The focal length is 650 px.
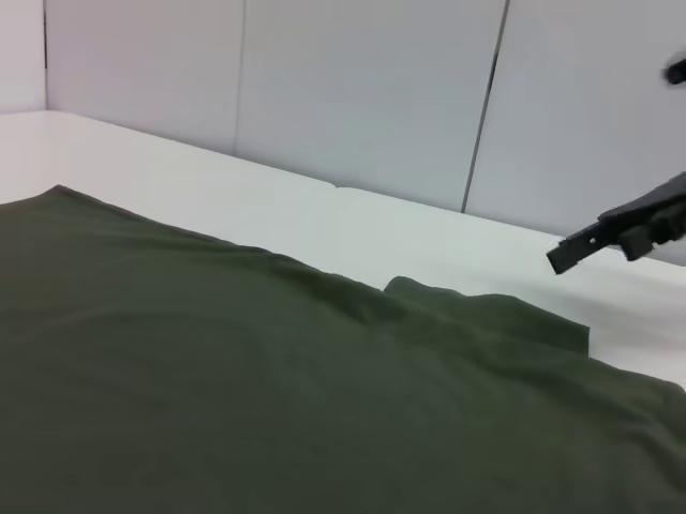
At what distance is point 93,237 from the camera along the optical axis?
0.649 meters

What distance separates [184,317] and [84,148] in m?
0.561

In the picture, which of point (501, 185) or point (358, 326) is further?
point (501, 185)

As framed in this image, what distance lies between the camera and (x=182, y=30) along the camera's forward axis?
3.334 ft

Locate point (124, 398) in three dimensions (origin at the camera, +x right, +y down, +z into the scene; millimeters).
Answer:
(-130, 85, 405)

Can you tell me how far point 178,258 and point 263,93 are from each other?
448 mm

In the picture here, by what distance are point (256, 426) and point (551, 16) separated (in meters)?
0.641

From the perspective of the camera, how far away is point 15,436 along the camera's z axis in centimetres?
36.1

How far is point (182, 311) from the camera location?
1.714ft

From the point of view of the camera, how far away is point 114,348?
0.458 metres

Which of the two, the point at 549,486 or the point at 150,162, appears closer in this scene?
the point at 549,486

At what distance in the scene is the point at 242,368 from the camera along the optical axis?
0.451 metres

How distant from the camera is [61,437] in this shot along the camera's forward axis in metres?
0.365

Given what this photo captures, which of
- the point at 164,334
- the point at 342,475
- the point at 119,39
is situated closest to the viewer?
the point at 342,475

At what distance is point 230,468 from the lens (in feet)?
1.165

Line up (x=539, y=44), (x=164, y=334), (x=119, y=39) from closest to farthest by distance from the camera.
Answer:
(x=164, y=334)
(x=539, y=44)
(x=119, y=39)

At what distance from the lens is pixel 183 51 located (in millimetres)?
1027

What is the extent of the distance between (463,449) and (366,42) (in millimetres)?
653

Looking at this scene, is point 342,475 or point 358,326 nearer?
point 342,475

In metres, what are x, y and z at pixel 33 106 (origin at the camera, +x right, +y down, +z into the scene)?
(-0.522, -0.269, 1.141)

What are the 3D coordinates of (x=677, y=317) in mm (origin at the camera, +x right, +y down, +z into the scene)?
(331, 54, 638)

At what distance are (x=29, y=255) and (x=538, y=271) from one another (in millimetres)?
509

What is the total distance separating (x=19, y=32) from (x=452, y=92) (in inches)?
28.31
